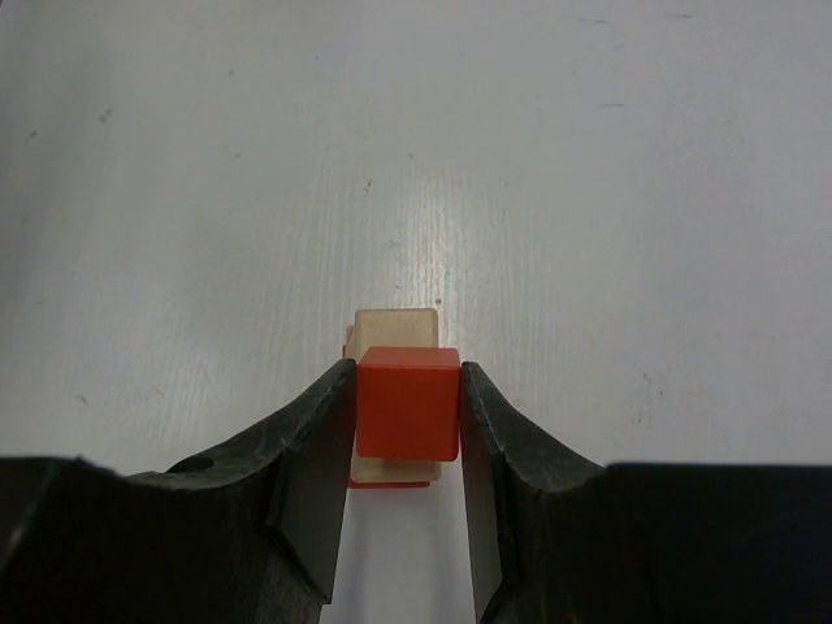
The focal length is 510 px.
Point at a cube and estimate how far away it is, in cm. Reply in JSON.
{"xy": [408, 384], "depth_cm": 14.3}
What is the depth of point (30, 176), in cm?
27.9
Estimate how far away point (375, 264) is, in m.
0.267
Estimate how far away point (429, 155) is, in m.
0.288
